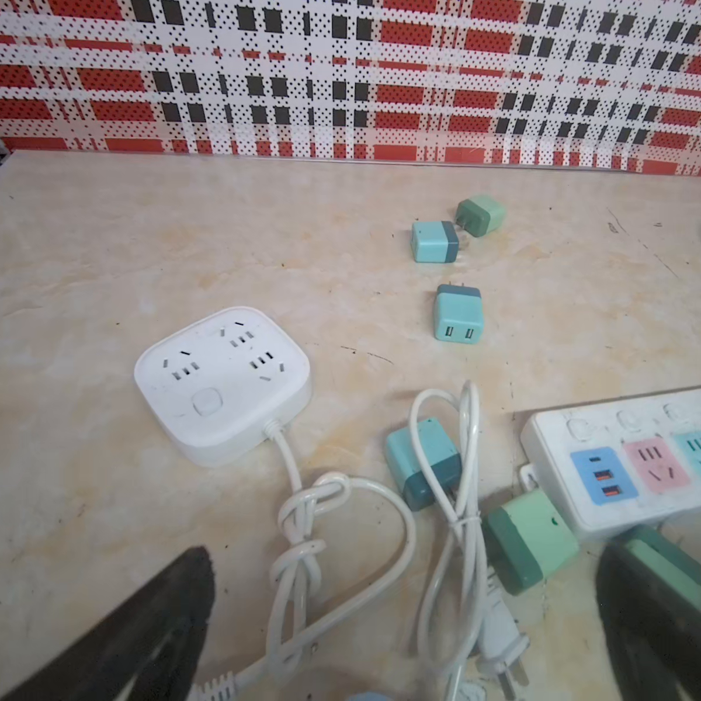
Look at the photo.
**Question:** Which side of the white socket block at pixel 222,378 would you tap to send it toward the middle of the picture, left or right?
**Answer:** left

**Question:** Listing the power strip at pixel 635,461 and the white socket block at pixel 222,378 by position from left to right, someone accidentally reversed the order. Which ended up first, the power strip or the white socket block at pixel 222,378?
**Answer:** the power strip

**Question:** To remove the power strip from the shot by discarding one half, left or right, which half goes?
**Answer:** right

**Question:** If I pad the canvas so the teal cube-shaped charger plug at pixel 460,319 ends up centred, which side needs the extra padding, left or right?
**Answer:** right

